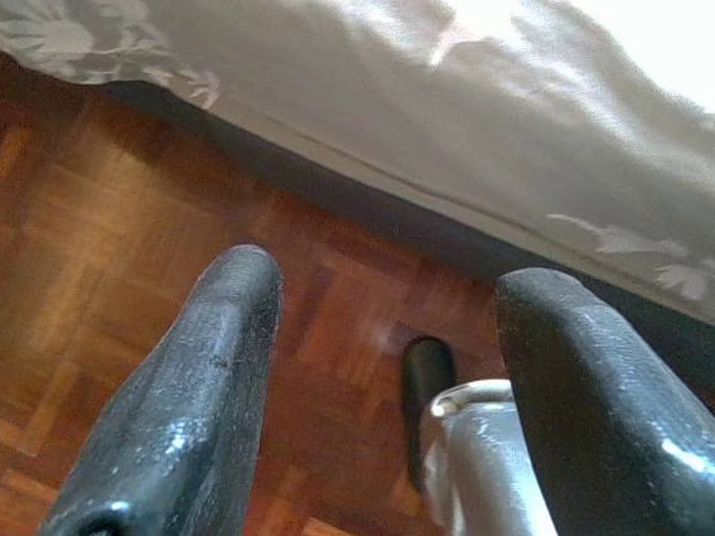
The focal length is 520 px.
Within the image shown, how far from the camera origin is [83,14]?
0.33 m

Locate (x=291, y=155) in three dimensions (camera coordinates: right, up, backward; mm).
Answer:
(-55, 95, -422)

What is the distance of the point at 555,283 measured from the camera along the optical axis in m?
0.09

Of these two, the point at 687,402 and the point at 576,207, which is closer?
the point at 687,402

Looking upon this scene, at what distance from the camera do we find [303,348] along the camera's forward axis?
676mm

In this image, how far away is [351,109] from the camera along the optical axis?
0.31 meters

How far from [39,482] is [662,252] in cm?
76.6

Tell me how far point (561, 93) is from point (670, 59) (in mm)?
54

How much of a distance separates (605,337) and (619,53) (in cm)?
23.8

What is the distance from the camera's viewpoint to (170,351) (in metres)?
0.06

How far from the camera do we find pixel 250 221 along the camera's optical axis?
68.4 centimetres

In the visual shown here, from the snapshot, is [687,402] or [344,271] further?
[344,271]

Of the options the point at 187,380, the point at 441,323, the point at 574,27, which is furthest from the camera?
the point at 441,323

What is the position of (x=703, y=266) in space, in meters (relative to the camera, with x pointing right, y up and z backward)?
(0.233, 0.001, -0.341)

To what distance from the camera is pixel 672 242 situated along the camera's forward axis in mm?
328

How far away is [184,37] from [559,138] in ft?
0.76

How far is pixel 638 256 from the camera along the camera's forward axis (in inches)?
14.14

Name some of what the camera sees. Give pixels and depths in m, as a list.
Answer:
- bed sheet (474, 116): 0.282 m
- parquet floor (59, 242): 0.687 m
